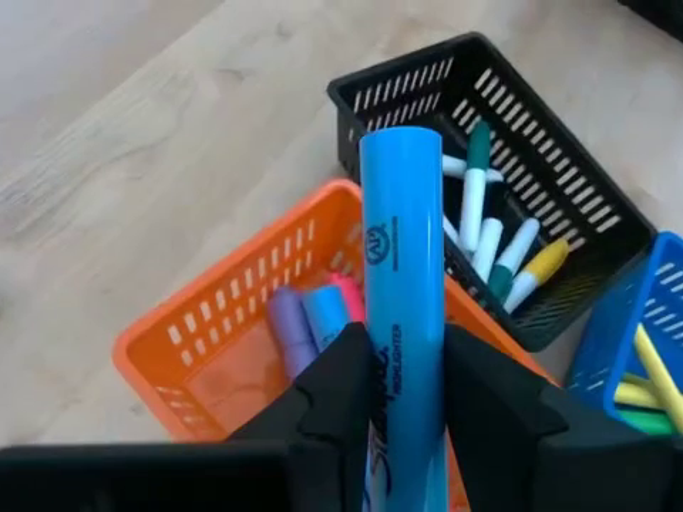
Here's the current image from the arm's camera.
(1) please estimate depth for the blue marker seen at <403, 214>
Solution: 9.1 cm, roughly.
(2) In the wrist camera, up or down from the end effector centerline, how far is the blue marker seen at <403, 214>?
Solution: You need 3.3 cm up.
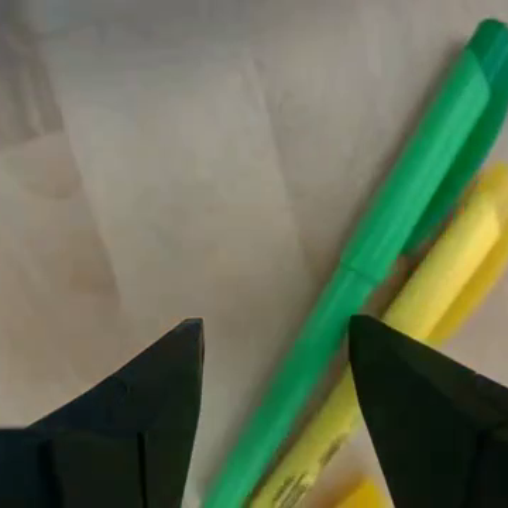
(3) please estimate depth for the yellow marker seen at <460, 260>
Solution: 11.2 cm, roughly.
(4) In the wrist camera, up or down from the end effector centerline, how far is the yellow marker seen at <460, 260>?
Solution: You need 1.5 cm up.
